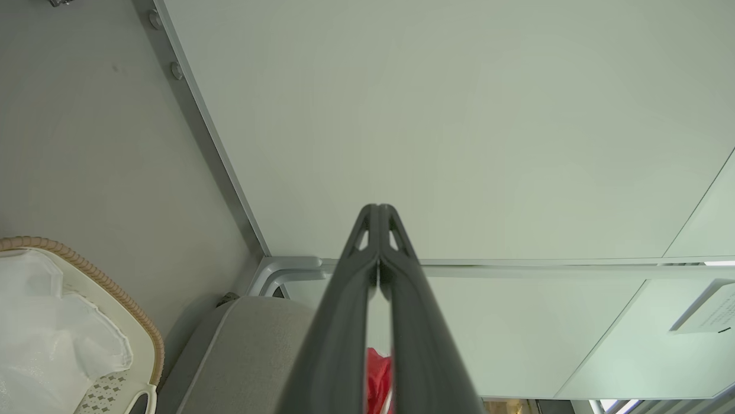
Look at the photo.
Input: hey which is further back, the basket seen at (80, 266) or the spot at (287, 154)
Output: the spot at (287, 154)
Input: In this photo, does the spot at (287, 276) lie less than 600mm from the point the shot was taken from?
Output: no
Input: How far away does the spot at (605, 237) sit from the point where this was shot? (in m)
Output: 0.746m
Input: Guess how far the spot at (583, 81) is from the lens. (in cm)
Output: 50.9cm
